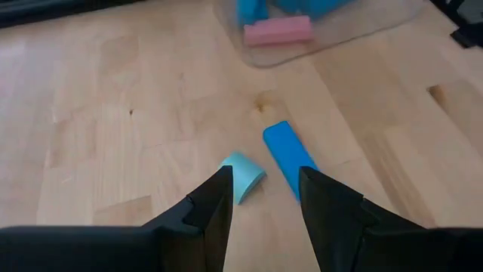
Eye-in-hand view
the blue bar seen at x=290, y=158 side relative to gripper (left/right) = right
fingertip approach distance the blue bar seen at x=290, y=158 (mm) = 87
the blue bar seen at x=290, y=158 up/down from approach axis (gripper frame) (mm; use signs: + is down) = 28
